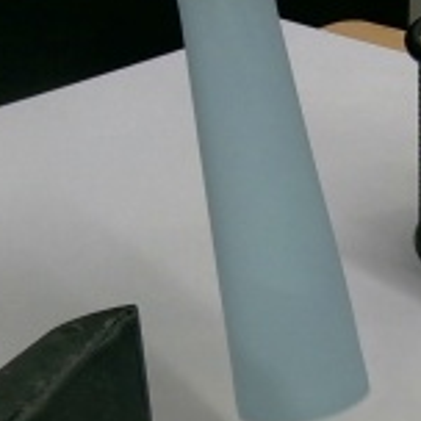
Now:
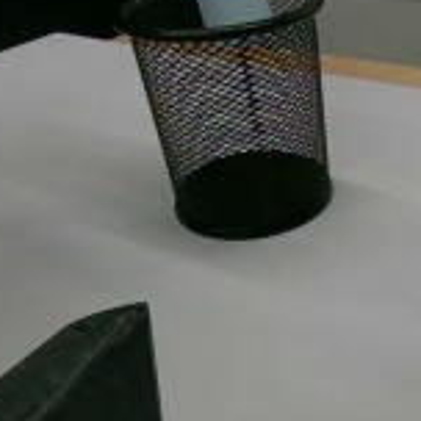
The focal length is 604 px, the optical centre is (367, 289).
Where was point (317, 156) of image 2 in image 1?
out of view
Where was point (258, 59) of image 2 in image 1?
out of view
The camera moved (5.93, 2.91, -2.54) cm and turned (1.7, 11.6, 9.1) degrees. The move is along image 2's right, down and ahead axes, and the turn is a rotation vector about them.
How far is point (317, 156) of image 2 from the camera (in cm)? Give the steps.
Match in image 1: out of view, so can't triangulate
Estimated depth ≈ 29.3 cm
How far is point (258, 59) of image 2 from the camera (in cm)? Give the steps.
Match in image 1: out of view, so can't triangulate
Estimated depth ≈ 24.3 cm
